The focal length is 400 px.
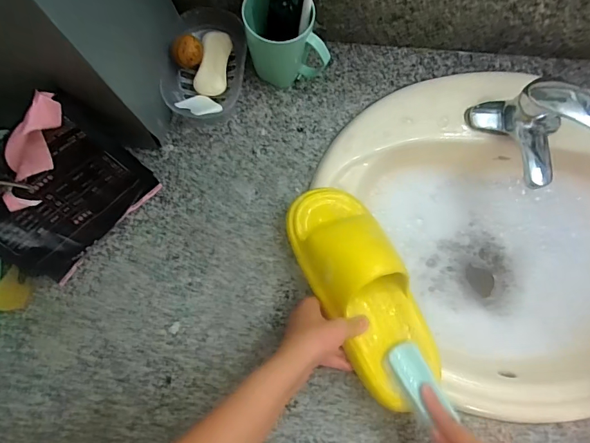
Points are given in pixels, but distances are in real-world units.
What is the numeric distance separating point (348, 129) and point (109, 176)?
0.313m

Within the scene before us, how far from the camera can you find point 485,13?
50.9 cm

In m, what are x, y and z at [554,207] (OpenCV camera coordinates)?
(0.375, -0.020, 0.573)

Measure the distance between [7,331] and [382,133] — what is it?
1.780ft

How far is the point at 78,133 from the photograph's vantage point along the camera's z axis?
0.423 meters

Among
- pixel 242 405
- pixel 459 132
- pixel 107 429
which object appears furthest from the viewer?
pixel 459 132

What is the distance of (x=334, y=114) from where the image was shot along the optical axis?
56.1 centimetres

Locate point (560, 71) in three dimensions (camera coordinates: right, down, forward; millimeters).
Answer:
(390, -221, 584)

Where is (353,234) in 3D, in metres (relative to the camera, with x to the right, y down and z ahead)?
(0.065, 0.015, 0.442)

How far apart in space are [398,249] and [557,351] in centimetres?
24.8

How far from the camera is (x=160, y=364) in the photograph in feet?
1.610

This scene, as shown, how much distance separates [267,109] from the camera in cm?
56.0

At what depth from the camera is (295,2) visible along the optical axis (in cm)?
47.2

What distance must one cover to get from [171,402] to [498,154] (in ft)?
1.805

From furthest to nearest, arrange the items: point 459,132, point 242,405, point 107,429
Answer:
point 459,132 → point 107,429 → point 242,405

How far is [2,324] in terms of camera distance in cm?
49.5

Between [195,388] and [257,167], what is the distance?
0.292m

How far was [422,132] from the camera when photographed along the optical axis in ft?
1.750

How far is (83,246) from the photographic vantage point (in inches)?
19.42

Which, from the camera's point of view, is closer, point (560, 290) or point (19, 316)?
point (19, 316)

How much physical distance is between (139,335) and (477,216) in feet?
1.633

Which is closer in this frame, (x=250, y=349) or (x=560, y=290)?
(x=250, y=349)

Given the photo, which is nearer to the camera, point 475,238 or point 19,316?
point 19,316
